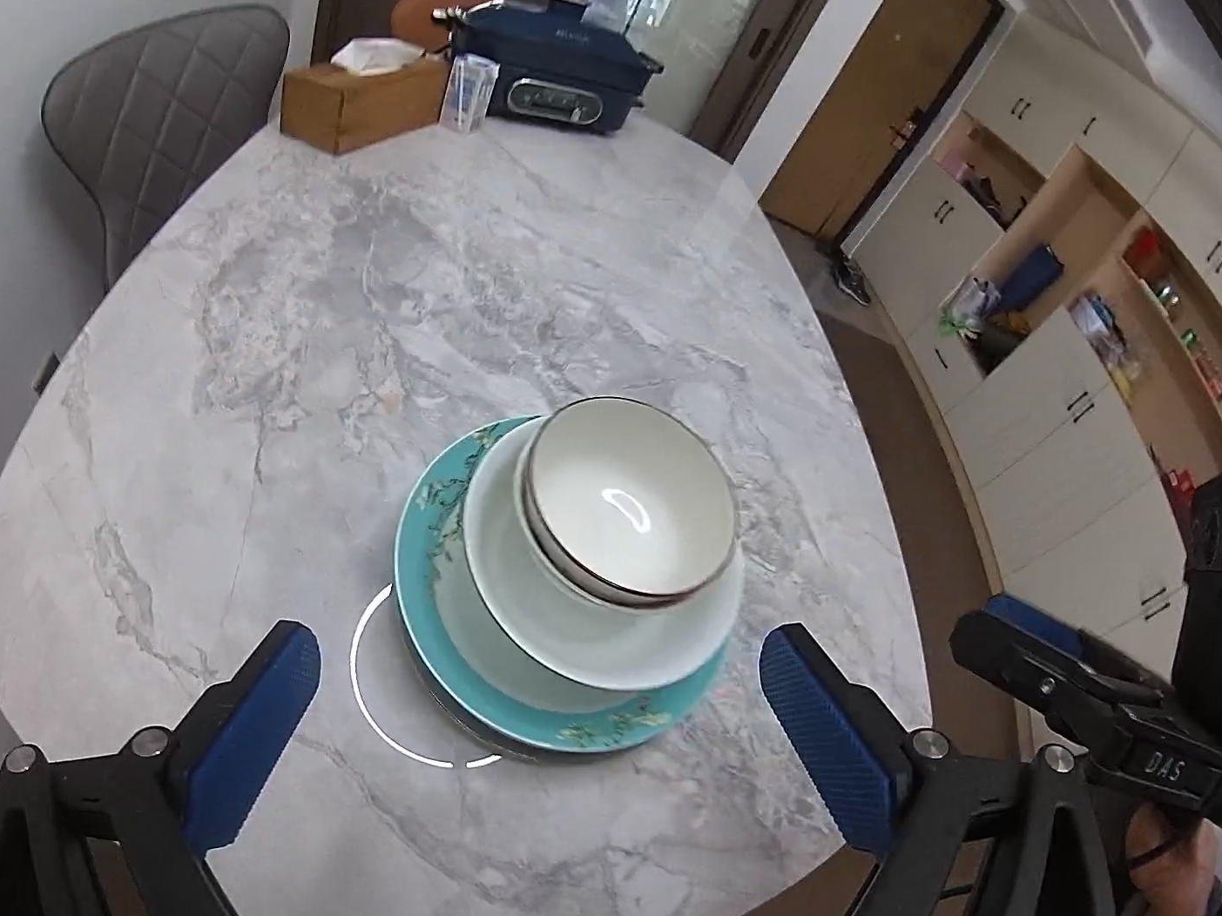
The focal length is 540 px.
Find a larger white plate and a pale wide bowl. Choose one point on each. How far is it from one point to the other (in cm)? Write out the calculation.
Larger white plate: at (600, 646), depth ≈ 24.3 cm
Pale wide bowl: at (630, 508), depth ≈ 26.6 cm
Gap in the image plane ≈ 6.5 cm
Depth gap = 26.6 - 24.3 = 2.3 cm
Distance = √(gap in the image plane² + depth gap²) = √(6.5² + 2.3²) = 6.9 cm
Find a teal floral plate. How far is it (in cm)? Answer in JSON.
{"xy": [465, 649], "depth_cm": 25.6}
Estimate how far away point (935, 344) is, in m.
2.302
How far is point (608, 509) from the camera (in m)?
0.261
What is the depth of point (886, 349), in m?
2.468
